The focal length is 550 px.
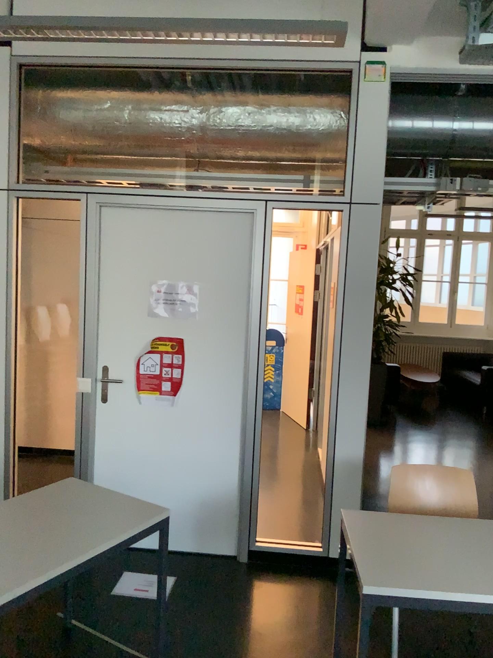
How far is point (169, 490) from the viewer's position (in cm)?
335

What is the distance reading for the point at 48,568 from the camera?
1.76m

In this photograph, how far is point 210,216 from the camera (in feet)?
10.5

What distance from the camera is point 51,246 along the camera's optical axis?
15.9 ft

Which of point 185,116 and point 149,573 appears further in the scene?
point 185,116

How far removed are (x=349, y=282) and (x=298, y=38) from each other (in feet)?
4.31

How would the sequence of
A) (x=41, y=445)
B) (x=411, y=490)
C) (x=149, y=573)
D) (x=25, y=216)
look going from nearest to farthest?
(x=411, y=490) → (x=149, y=573) → (x=25, y=216) → (x=41, y=445)

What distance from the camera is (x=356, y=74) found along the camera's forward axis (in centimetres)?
297

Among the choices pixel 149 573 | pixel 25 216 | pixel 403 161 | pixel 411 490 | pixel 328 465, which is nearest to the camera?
pixel 411 490

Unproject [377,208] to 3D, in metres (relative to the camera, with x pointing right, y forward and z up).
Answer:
(0.75, 3.11, 0.65)

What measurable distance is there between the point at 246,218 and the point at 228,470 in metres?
1.51

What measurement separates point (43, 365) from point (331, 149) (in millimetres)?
3074

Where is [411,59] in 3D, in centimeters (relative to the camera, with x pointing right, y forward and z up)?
(89, 295, 142)

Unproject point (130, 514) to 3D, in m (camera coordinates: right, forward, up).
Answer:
(-0.46, 2.20, -0.77)

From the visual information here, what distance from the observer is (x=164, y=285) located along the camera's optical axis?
10.7ft

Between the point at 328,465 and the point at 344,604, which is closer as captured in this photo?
the point at 344,604

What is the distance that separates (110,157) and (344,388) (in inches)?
83.5

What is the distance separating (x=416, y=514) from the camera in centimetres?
257

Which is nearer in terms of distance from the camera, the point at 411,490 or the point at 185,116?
the point at 411,490

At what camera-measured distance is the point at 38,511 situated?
84.4 inches

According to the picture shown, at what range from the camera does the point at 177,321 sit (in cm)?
327

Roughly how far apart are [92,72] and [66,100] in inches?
10.9

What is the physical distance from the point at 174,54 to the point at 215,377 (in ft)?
5.76
